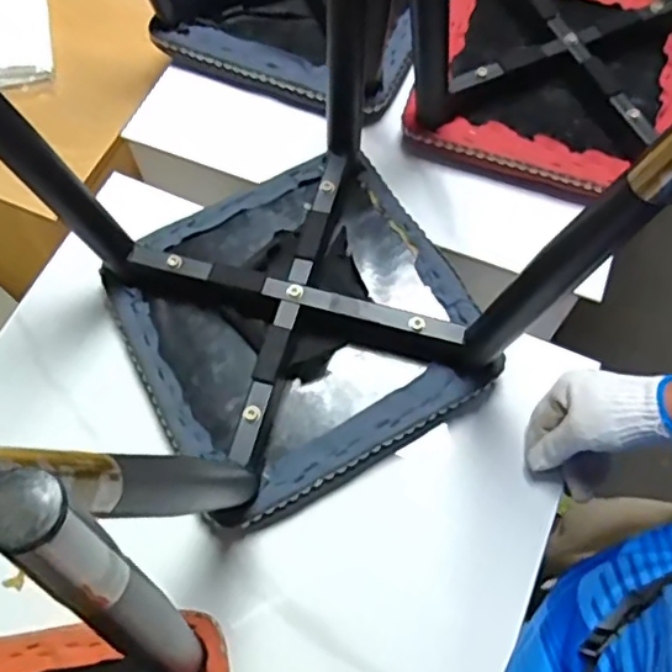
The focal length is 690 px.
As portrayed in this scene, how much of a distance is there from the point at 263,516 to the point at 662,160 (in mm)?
419

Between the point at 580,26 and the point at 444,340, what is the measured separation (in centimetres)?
41.9

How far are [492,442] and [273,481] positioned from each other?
0.666 ft

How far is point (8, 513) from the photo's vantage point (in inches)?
7.81

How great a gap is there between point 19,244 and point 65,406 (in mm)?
364

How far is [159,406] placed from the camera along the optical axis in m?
0.638

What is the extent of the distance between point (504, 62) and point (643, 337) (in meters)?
1.164

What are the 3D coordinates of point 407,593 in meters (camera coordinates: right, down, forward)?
(0.062, 0.218, 0.605)

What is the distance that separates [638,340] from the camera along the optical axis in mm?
1696

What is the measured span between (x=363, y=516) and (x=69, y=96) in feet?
2.052

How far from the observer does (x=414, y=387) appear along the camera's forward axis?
2.030 ft

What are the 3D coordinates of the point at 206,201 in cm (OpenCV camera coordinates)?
(-14.7, -15.4, 78.5)

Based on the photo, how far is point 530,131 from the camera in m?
0.726

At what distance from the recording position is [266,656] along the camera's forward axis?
586 mm

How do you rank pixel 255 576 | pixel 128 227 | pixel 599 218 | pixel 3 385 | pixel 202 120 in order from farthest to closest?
pixel 202 120
pixel 128 227
pixel 3 385
pixel 255 576
pixel 599 218

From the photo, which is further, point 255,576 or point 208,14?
point 208,14

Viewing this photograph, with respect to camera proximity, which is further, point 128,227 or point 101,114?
point 101,114

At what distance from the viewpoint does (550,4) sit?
29.83 inches

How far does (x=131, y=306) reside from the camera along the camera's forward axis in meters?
0.662

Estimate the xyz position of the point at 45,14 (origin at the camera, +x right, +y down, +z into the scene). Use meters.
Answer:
(-0.383, -0.426, 0.898)

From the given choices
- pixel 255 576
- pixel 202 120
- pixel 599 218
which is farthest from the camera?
pixel 202 120

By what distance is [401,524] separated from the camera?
626 mm
